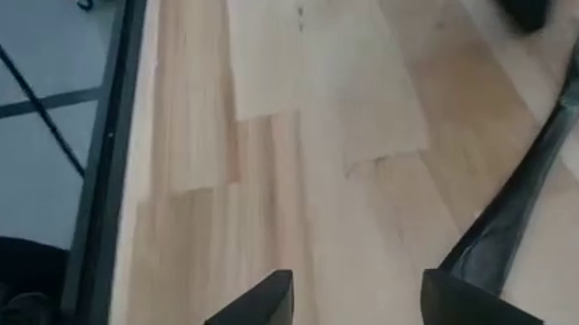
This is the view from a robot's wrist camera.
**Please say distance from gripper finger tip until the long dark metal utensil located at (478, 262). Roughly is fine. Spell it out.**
Sixty-five millimetres

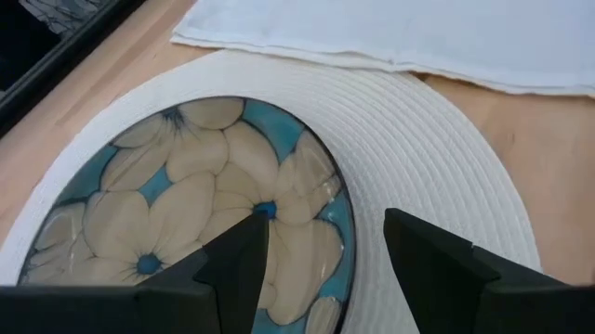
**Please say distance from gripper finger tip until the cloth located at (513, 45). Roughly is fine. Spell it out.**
One hundred ninety-five millimetres

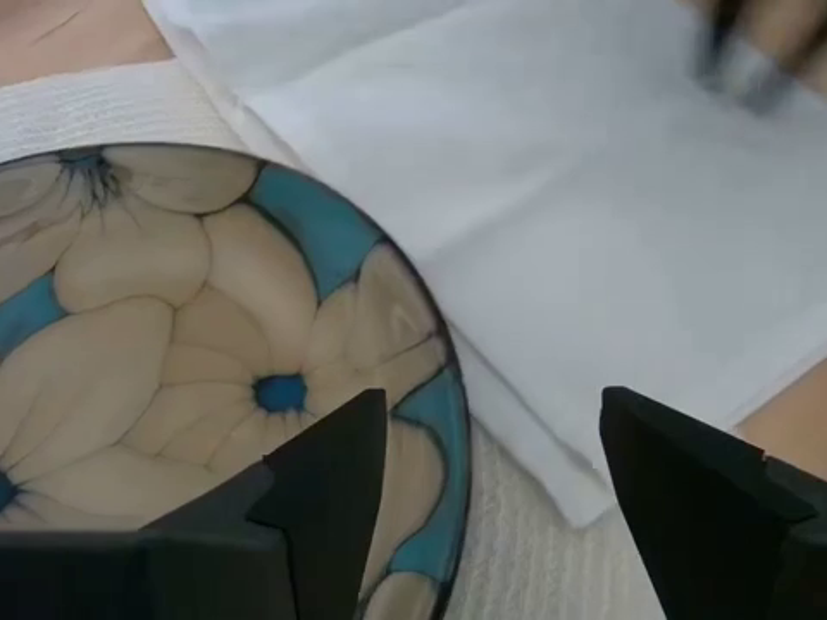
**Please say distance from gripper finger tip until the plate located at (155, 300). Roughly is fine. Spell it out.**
One hundred twenty-four millimetres

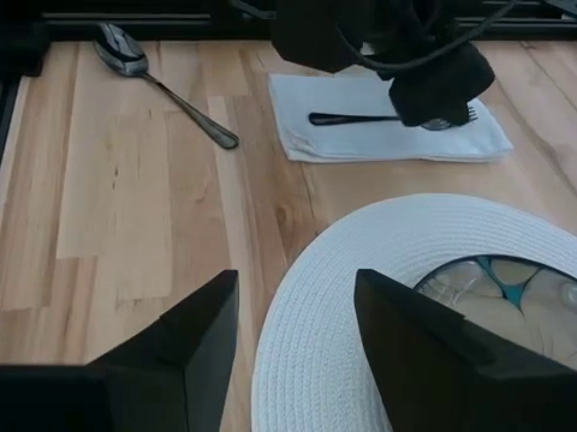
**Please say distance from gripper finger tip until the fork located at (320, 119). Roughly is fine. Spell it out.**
Three hundred thirteen millimetres

